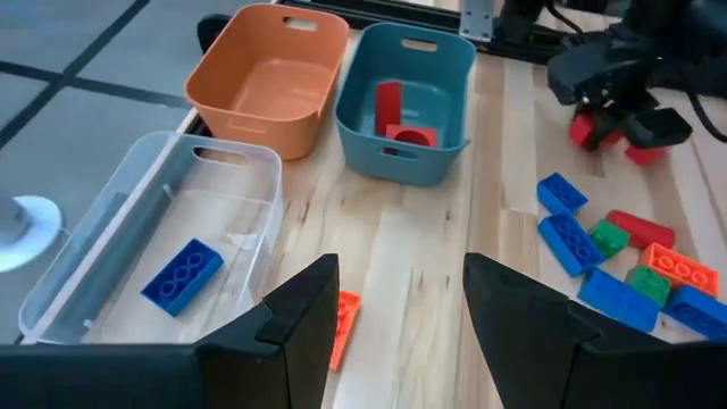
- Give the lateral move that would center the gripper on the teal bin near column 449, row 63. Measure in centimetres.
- 9.8 cm to the right
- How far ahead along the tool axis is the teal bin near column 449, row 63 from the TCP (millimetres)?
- approx. 429 mm
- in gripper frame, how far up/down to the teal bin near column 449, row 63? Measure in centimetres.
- 7.0 cm up
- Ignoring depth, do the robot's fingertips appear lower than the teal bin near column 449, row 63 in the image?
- yes
